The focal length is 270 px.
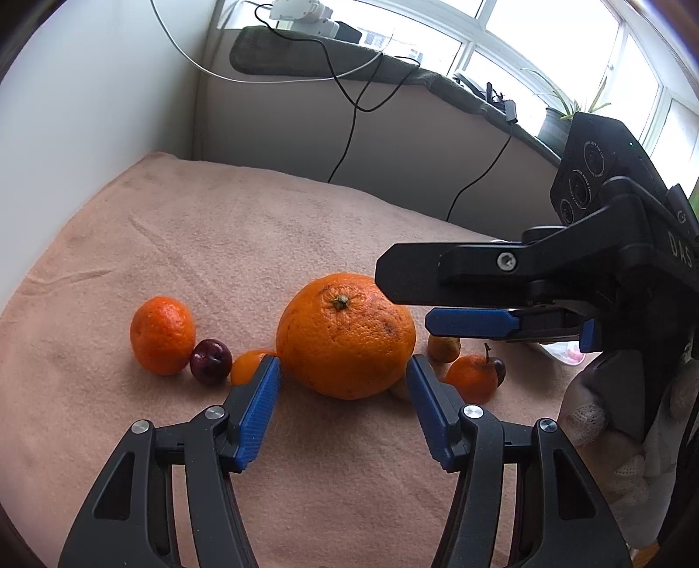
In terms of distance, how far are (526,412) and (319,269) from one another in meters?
0.212

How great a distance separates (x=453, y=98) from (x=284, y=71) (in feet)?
0.899

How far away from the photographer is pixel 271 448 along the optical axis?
11.4cm

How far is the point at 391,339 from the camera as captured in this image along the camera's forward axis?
12.2cm

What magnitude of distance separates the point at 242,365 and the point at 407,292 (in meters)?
0.092

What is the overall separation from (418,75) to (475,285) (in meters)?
0.411

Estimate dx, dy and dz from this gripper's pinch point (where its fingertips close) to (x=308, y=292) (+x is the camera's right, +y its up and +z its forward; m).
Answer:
(-0.018, 0.034, 0.007)

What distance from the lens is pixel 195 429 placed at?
6.4cm

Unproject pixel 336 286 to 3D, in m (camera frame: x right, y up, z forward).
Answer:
(-0.004, 0.002, 0.135)

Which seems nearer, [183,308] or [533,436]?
[533,436]

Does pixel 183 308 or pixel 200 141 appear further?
pixel 200 141

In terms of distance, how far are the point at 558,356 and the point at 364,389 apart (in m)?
0.214

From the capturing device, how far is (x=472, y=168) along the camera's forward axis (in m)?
0.422

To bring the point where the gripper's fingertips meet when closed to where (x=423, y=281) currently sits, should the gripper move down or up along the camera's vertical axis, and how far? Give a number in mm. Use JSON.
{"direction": "up", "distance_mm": 38}

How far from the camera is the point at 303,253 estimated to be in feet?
0.714

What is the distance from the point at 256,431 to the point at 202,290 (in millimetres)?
118

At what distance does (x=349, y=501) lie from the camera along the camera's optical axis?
10.4 centimetres

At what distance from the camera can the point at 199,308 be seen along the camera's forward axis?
15.4cm

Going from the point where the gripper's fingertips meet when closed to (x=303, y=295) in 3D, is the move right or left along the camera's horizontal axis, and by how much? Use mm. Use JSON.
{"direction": "left", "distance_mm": 21}

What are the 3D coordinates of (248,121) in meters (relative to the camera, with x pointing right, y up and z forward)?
(-0.157, 0.278, 0.358)

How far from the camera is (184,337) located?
114 mm

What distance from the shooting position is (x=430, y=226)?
0.323 m

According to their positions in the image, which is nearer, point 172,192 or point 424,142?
point 172,192

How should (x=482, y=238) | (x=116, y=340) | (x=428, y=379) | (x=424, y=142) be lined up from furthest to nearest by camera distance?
(x=424, y=142)
(x=482, y=238)
(x=116, y=340)
(x=428, y=379)

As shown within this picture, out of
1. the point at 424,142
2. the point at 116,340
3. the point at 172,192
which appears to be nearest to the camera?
the point at 116,340

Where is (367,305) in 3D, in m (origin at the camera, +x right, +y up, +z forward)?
(0.011, -0.007, 0.127)

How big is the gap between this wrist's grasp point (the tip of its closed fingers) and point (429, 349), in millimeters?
82
